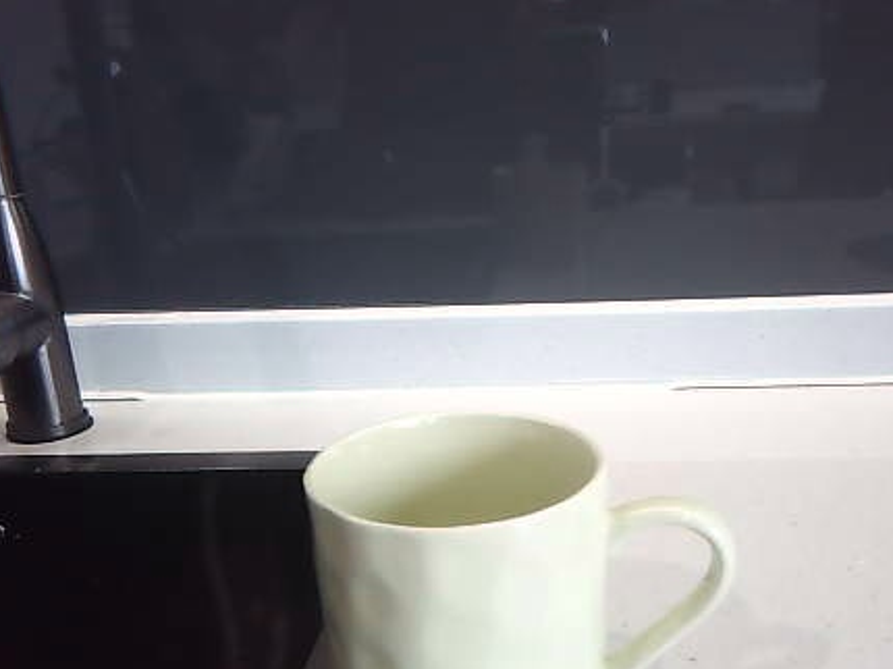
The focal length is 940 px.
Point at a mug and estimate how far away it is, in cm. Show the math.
Pixel: (424, 628)
Edge pixels: (325, 624), (731, 562)
Apparent size = √((731 − 325)² + (624 − 562)²) = 411 px
Physical size ≈ 12.5 cm
Distance = focal length × physical size / apparent size = 940 × 12.5 / 411 = 28.6 cm
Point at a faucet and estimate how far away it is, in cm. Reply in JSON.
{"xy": [9, 337], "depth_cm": 51.8}
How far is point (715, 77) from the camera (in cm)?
57.7
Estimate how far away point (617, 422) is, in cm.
55.9
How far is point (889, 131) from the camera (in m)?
0.585
